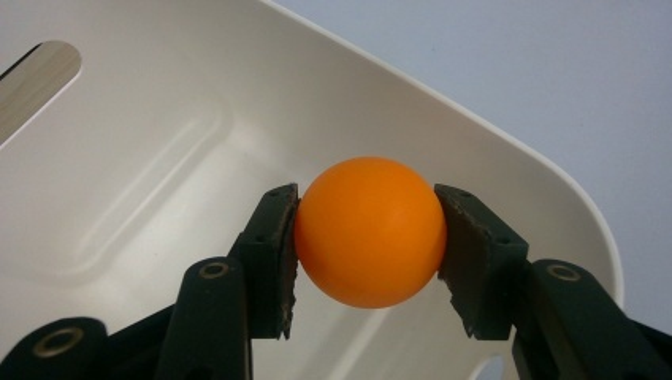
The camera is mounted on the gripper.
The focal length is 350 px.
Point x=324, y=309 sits 232mm from the camera.
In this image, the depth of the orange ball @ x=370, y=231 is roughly 74mm.
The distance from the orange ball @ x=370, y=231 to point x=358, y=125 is 87mm.
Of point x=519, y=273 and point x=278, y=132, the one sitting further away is point x=278, y=132.
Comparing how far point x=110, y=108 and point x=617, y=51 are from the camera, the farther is point x=617, y=51.
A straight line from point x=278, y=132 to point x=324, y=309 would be 127mm long.
